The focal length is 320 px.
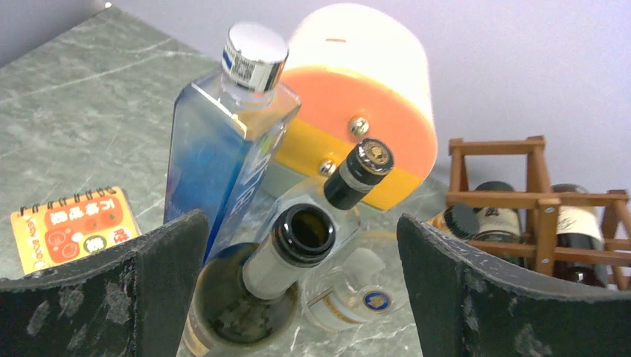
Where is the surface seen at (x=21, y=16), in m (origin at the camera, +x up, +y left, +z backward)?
(0.232, 0.415, -0.452)

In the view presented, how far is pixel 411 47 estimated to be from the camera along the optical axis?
396mm

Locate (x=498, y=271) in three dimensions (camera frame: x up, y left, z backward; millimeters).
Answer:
(-23, -47, -81)

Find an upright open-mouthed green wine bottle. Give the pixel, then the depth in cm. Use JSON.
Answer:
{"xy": [260, 275], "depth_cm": 16.9}

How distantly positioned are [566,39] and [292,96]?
0.455 metres

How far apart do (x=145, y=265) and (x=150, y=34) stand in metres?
0.613

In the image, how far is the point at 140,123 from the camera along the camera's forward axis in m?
0.470

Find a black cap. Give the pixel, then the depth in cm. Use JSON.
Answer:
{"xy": [361, 171], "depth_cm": 21.2}

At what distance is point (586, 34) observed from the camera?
1.419 ft

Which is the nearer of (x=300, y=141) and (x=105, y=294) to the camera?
(x=105, y=294)

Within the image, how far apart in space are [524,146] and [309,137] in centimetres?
30.8

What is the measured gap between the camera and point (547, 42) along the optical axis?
0.451 meters

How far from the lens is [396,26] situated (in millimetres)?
405

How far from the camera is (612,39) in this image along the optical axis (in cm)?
42.9

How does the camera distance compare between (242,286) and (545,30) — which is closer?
(242,286)

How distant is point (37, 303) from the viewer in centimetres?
5.7

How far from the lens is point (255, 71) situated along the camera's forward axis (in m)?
0.174

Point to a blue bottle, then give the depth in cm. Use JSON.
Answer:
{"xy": [223, 149], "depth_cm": 19.9}

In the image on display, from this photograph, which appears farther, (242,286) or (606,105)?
(606,105)

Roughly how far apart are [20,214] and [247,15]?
0.416m
